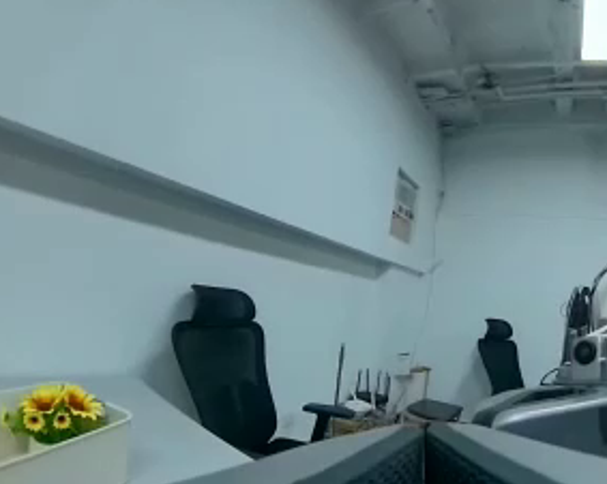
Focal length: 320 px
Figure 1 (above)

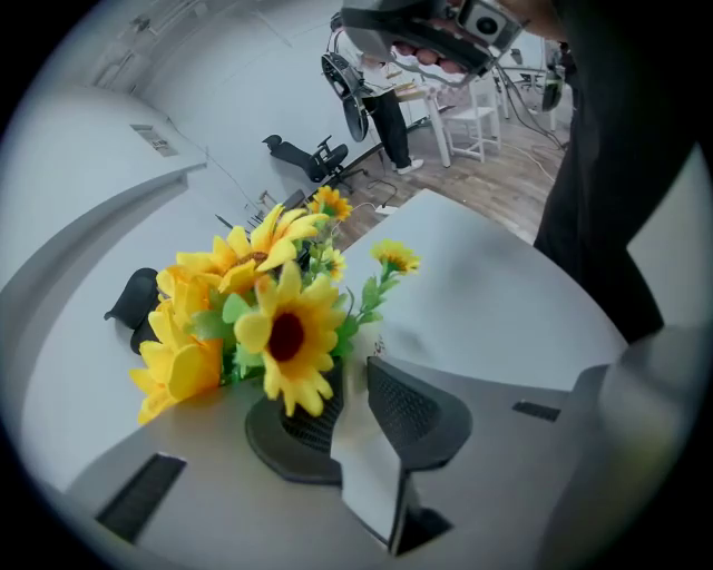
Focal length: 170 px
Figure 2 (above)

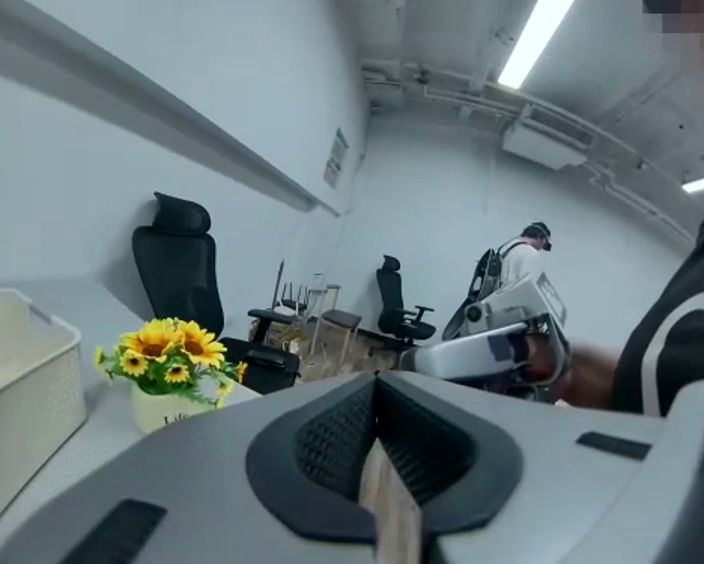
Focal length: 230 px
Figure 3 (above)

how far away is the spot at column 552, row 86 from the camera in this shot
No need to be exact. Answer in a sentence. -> I'd estimate 1.2 m.
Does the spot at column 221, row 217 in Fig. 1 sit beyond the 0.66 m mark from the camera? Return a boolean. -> True
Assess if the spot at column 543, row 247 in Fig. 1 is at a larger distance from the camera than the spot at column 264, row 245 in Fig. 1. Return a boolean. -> True
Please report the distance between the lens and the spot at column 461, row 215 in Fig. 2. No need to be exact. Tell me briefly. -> Close to 0.2 m.
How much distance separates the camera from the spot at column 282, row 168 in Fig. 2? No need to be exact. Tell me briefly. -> Maybe 1.9 m.
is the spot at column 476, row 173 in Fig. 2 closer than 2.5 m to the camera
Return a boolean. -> True
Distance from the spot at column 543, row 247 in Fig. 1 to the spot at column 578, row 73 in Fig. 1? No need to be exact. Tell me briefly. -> Somewhere around 1.5 m.
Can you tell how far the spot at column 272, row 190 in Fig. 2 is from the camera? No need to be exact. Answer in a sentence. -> Its depth is about 2.0 m.
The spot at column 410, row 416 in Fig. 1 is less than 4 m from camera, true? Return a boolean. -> True
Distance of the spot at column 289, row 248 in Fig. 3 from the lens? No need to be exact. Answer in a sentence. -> The depth is 2.0 m.
